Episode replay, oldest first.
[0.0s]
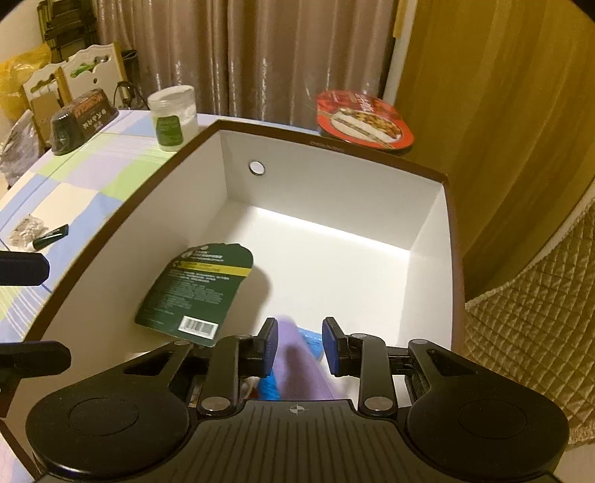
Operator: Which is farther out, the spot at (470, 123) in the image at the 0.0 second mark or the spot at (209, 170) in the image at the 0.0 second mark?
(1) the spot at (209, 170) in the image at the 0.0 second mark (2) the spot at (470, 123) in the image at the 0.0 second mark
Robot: 2
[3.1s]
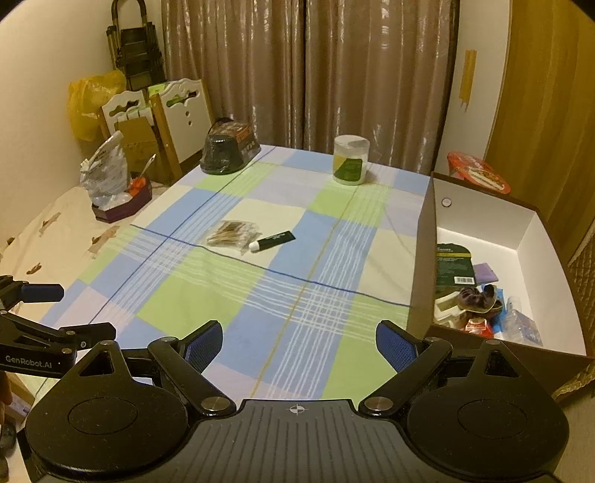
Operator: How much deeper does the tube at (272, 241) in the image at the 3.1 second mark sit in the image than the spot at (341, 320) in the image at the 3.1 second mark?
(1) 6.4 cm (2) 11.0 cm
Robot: 2
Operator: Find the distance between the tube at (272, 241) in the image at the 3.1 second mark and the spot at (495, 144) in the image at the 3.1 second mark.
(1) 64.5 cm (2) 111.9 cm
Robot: 1
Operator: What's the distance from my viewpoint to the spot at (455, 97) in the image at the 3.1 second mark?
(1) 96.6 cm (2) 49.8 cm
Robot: 1
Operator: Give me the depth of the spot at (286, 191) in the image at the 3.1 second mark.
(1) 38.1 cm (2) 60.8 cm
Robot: 2
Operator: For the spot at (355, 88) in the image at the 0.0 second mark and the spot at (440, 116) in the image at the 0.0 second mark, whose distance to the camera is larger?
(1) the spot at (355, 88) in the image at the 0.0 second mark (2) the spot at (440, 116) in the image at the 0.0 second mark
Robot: 1
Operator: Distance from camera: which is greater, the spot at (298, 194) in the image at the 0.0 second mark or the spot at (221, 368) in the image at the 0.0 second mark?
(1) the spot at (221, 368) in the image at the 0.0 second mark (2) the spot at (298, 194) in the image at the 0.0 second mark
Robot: 2
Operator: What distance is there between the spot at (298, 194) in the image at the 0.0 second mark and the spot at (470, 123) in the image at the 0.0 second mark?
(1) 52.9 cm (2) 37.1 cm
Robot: 2
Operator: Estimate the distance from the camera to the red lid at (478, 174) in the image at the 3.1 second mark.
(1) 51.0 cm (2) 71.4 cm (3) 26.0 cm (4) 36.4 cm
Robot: 1
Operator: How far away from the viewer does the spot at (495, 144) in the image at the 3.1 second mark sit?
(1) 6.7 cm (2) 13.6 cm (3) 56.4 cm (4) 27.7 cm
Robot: 3
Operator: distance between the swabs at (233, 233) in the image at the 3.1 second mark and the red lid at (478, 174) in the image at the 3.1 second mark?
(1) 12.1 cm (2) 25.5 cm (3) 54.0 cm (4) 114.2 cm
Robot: 3
